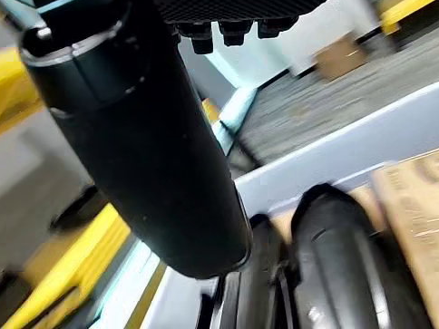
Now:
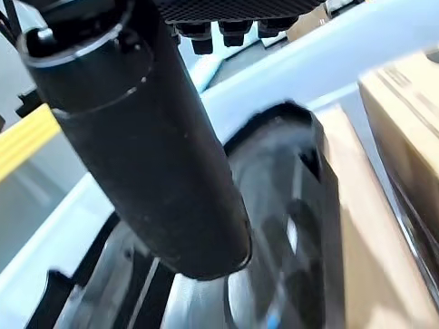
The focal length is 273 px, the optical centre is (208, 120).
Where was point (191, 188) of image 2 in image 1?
on the gripper
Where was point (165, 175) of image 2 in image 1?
on the gripper
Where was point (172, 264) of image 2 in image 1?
on the gripper
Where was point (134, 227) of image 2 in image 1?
on the gripper
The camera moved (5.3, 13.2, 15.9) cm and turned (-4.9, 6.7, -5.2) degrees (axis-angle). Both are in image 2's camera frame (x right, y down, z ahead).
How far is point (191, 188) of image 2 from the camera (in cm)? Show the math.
Same point in image 1: it moves with the camera, so can't triangulate
Depth by eye ≈ 7.1 cm
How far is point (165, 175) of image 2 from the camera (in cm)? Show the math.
Same point in image 1: it moves with the camera, so can't triangulate
Depth by eye ≈ 6.6 cm
